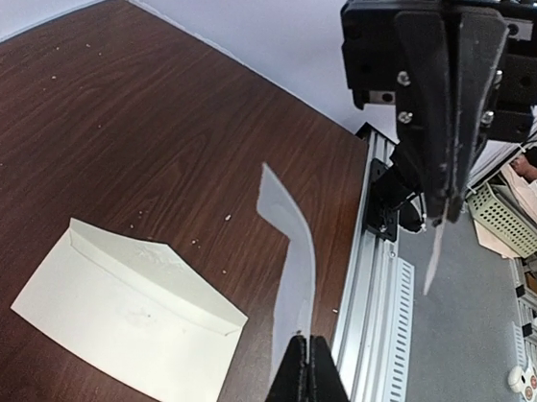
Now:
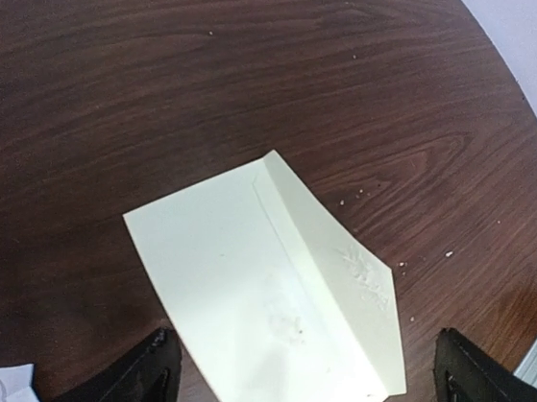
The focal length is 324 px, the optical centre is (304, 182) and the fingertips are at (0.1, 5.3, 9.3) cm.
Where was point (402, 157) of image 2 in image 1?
[160, 175]
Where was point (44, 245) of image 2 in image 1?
out of view
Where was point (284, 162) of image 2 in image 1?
[83, 222]
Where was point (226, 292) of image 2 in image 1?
[91, 316]
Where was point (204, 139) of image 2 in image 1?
[31, 235]
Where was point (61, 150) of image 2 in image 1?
out of view
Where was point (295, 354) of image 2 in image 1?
[155, 331]
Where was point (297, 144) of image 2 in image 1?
[86, 206]
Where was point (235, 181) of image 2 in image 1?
[61, 249]
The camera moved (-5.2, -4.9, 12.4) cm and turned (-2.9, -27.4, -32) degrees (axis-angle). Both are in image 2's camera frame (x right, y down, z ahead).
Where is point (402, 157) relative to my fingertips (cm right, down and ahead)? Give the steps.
Match in image 1: (160, 175)
Lens distortion: too large to triangulate
Depth ~ 30.0 cm
Right of the camera ~ 9.4 cm
Down from the camera ~ -2.4 cm
From the fingertips = (right, down, depth) - fingertips = (9.4, -2.4, 30.0) - (0.1, 5.3, 9.3) = (9.3, -7.7, 20.7) cm
Between the fingers? no
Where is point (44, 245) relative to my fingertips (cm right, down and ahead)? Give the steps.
Match in image 1: out of view, so can't triangulate
Depth ~ 16.7 cm
Right of the camera ~ -17.5 cm
Down from the camera ~ 4.2 cm
From the fingertips = (right, down, depth) - fingertips = (-17.5, 4.2, 16.7) - (0.1, 5.3, 9.3) = (-17.6, -1.1, 7.4) cm
Between the fingers? no
